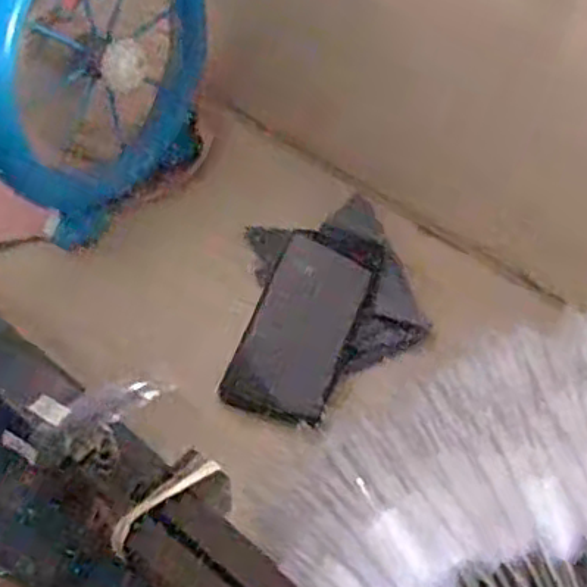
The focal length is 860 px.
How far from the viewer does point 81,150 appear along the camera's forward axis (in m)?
0.678

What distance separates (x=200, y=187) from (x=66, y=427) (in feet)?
1.231

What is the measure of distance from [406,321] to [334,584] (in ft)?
0.828

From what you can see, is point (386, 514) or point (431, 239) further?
point (431, 239)

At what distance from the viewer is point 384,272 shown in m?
0.660

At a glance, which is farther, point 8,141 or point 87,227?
point 87,227

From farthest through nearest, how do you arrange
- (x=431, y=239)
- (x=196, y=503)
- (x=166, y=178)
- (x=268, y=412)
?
(x=166, y=178) → (x=431, y=239) → (x=268, y=412) → (x=196, y=503)

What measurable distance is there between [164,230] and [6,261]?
130 mm

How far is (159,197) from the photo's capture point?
736 millimetres

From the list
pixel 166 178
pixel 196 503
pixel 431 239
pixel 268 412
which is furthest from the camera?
pixel 166 178

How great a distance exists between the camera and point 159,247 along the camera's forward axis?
0.706 metres

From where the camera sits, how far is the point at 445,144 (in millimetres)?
699

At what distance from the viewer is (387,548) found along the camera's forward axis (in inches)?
16.31

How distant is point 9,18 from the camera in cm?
56.6

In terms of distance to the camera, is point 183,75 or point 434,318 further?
point 183,75

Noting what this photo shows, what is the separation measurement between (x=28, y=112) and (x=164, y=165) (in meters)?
0.138

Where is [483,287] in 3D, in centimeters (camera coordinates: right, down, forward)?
(13.8, -0.4, 63.2)

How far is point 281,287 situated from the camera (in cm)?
66.5

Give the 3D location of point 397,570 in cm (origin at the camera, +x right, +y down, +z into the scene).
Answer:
(5.0, 13.3, 41.7)

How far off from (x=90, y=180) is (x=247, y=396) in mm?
235

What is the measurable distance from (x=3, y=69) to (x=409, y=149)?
32.7 cm

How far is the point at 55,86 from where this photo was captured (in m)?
0.640

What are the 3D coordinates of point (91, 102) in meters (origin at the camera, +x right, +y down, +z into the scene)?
(-0.159, -0.150, 0.668)
